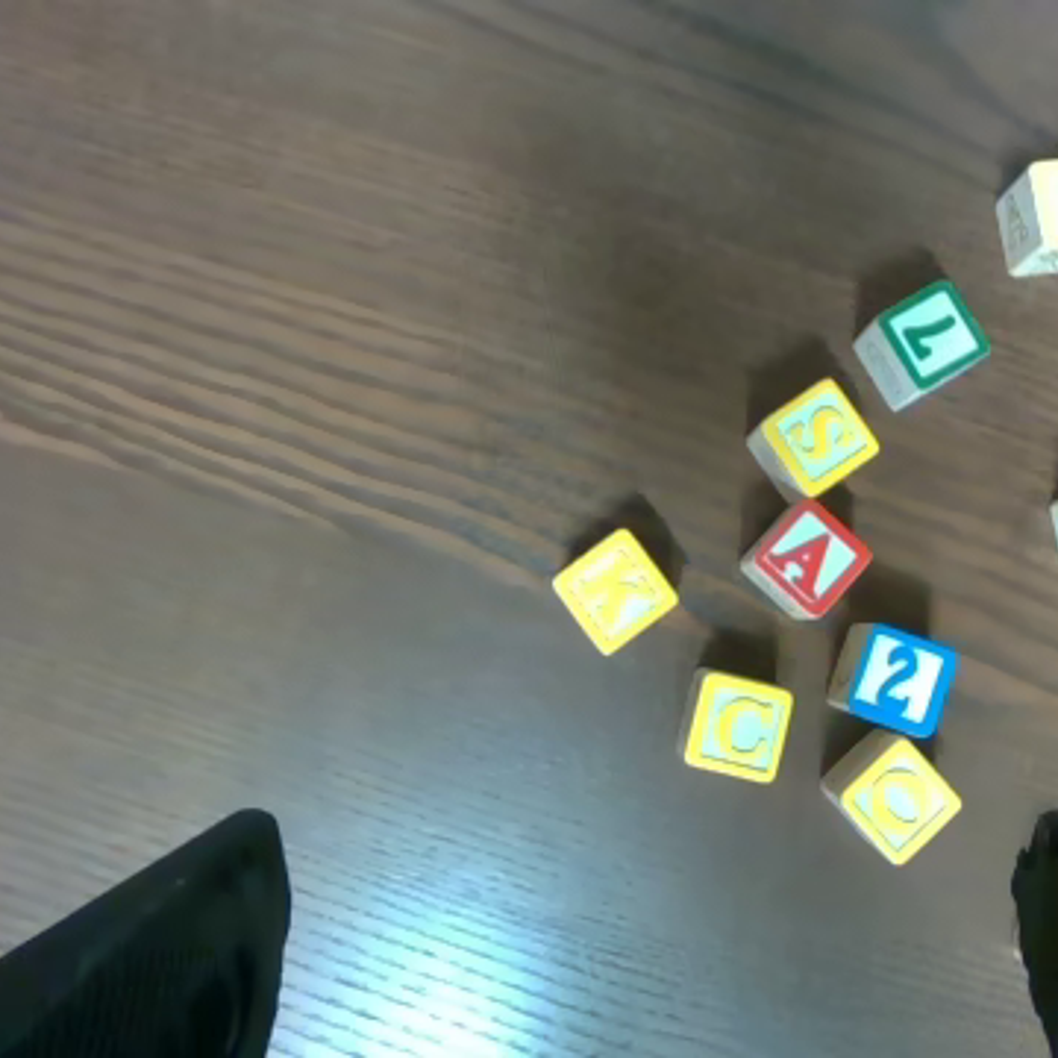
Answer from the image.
If things can only be pushed rightward in the camera's view, which of the block near 889,792 or the yellow cube near 615,589 should be pushed to widen the gap between them? Answer: the block
Suppose a calibration error shifted a marker from the yellow cube near 615,589 to the block near 889,792. In which direction is the shift, left or right? Answer: right
